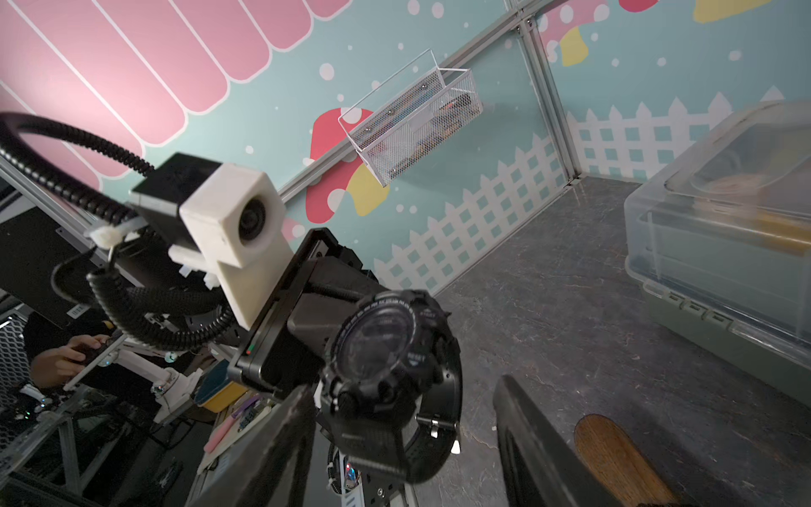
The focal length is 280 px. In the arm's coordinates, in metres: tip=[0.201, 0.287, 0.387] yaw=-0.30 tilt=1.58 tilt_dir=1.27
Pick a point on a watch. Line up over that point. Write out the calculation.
Watch: pixel (385, 347)
Where the gripper would land: (401, 408)
Error right in the picture: about -0.003 m
Error up in the picture: about 0.020 m
Picture right, in the arm's axes = (cos(yaw), sin(yaw)) = (cos(-0.30), sin(-0.30)) = (0.955, -0.296)
Picture up, in the arm's axes = (-sin(yaw), cos(yaw)) = (0.296, 0.955)
Move = error right * picture right + error up * picture up = -0.003 * (0.955, -0.296) + 0.020 * (0.296, 0.955) = (0.003, 0.020) m
Goal = tip + move = (0.201, 0.287) + (0.003, 0.020) = (0.204, 0.307) m
Distance to move = sqrt(0.003^2 + 0.020^2) = 0.02022 m
Lined up before the move (within 0.02 m)? 0.02022 >= 0.02, so no
